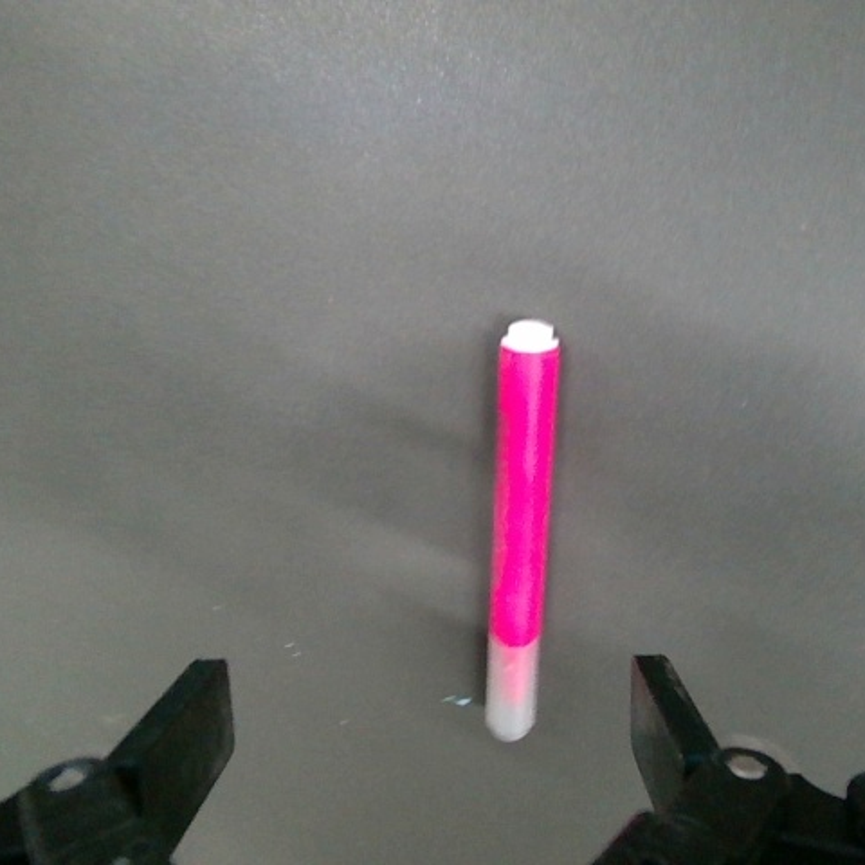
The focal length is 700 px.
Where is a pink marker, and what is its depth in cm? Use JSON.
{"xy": [530, 346], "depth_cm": 18.2}
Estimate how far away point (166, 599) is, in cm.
23.5
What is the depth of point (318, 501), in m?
0.216
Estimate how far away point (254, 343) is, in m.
0.201
